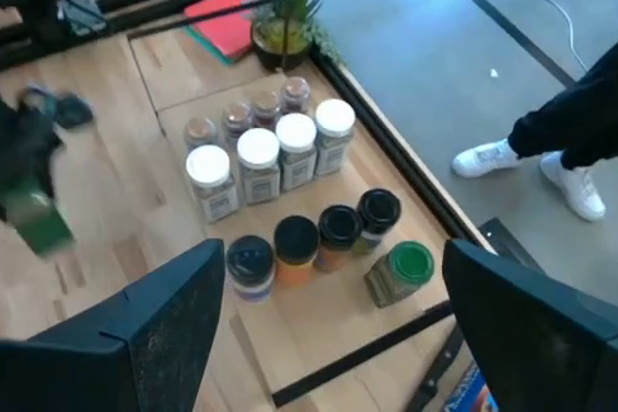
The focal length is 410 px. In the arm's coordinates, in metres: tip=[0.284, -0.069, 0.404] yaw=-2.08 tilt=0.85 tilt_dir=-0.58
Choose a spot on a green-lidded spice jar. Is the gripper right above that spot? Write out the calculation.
Green-lidded spice jar: pixel (400, 271)
Going straight down, the gripper lands at: (282, 367)
Offset right in the image: about 0.107 m
Offset up in the image: about 0.077 m
Image right, in the arm's axes = (cos(yaw), sin(yaw)) = (cos(-2.08), sin(-2.08)) = (-0.487, -0.873)
Image up, in the arm's axes = (-sin(yaw), cos(yaw)) = (0.873, -0.487)
Move = offset right * image right + offset up * image up = 0.107 * (-0.487, -0.873) + 0.077 * (0.873, -0.487) = (0.015, -0.131) m
New position = tip + move = (0.284, -0.069) + (0.015, -0.131) = (0.299, -0.200) m
Distance to move = sqrt(0.015^2 + (-0.131)^2) = 0.132 m
Lined up (within 0.02 m)? 0.132 >= 0.02, so no
